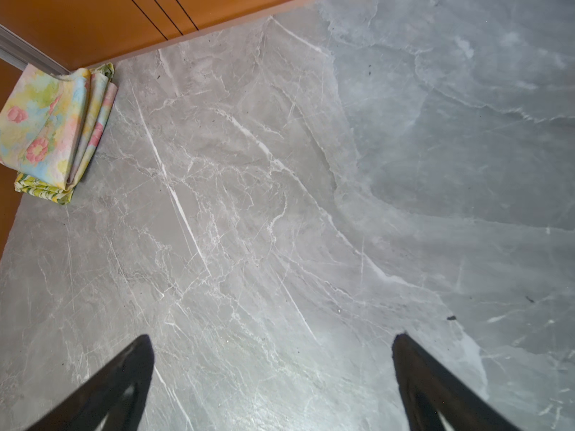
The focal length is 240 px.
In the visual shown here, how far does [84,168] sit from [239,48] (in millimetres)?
314

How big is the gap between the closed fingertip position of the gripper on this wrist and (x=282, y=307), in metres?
0.14

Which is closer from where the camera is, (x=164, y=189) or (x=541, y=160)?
(x=541, y=160)

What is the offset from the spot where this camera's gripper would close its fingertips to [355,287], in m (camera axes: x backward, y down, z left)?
(-0.117, 0.009, -0.063)

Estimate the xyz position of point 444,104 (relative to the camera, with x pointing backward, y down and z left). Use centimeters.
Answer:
(-22.1, -9.1, -13.7)

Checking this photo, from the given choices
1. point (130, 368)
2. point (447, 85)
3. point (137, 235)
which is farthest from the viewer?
point (137, 235)

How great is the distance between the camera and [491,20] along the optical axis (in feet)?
0.73

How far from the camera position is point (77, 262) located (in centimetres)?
35.2

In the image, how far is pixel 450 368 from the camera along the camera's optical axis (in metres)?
0.18

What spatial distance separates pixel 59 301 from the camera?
13.68 inches

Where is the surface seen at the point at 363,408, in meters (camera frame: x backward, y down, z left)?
(-0.193, 0.139, -0.058)

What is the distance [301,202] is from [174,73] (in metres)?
0.30

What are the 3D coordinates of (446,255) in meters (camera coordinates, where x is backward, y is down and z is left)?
(-0.196, 0.029, -0.122)

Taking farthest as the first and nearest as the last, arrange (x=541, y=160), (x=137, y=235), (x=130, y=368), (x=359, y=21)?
(x=137, y=235), (x=359, y=21), (x=541, y=160), (x=130, y=368)

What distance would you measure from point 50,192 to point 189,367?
39.7 cm

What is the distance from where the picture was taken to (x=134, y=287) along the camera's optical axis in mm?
300

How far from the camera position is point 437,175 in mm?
211

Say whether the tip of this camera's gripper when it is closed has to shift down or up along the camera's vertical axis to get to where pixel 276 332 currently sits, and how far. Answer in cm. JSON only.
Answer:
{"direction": "down", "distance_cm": 5.3}

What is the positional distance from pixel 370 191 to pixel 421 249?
2.38 inches

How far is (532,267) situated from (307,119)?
0.709 ft

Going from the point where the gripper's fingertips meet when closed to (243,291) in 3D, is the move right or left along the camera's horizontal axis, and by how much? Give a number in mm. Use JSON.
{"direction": "left", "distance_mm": 41}

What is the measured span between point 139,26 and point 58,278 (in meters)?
0.42

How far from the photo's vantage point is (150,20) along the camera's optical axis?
399 mm

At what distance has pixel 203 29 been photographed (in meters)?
0.38

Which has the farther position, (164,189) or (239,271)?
(164,189)

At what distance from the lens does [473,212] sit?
0.645 feet

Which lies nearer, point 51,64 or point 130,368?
point 130,368
